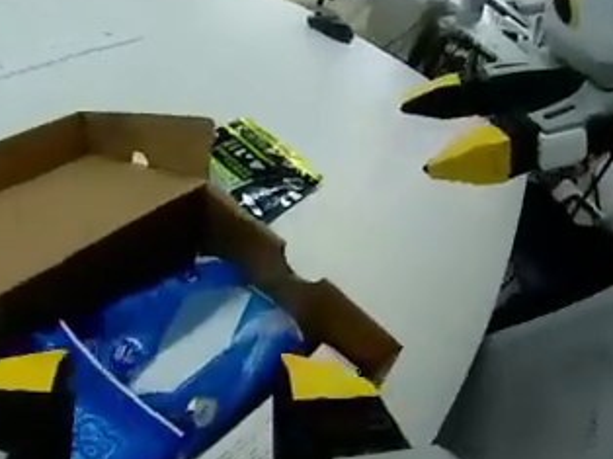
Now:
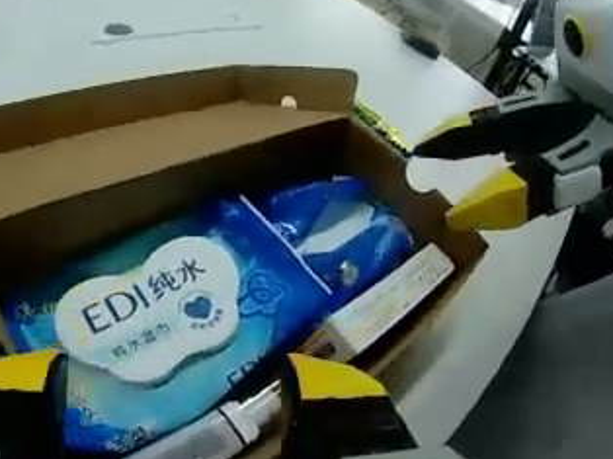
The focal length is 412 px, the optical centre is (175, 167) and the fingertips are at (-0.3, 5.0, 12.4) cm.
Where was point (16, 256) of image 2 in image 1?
out of view
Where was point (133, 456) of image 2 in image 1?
out of view
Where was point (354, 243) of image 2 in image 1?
[207, 372]
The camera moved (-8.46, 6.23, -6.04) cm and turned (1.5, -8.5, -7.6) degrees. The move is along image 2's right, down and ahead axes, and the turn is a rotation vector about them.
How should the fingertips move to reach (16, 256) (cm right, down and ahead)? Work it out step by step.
In image 1: out of view, so can't triangulate
Depth: about 20.5 cm
Right of the camera: about -8.5 cm
Down from the camera: about 4.8 cm
Offset = (right, down, depth) - fingertips = (-8.5, 4.8, 20.5) - (-0.3, 5.0, 12.4) = (-8.2, -0.2, 8.1) cm
Would closing now pinch that exact spot? no
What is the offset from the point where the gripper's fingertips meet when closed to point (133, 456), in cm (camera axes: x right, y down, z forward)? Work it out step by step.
In image 1: out of view, so can't triangulate
Depth: about 16.4 cm
Right of the camera: about -2.0 cm
Down from the camera: about 14.0 cm
Offset = (right, down, depth) - fingertips = (-2.0, 14.0, 16.4) - (-0.3, 5.0, 12.4) = (-1.7, 9.0, 4.0) cm
Would closing now pinch that exact spot? no
